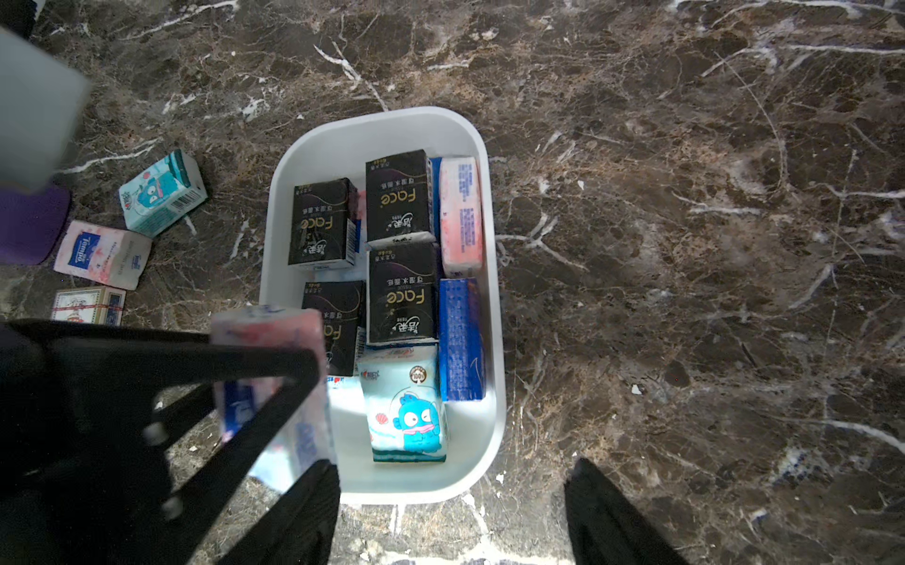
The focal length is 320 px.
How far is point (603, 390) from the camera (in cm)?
23.4
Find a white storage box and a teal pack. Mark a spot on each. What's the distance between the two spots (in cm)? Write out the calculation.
White storage box: pixel (331, 151), depth ≈ 25.5 cm
Teal pack: pixel (400, 379), depth ≈ 20.4 cm
Gap across the image ≈ 17.0 cm
Depth gap = 25.5 − 20.4 = 5.1 cm
Total distance = √(gap across the image² + depth gap²) = √(17.0² + 5.1²) = 17.7 cm
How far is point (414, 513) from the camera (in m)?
0.237
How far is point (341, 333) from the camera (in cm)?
21.7
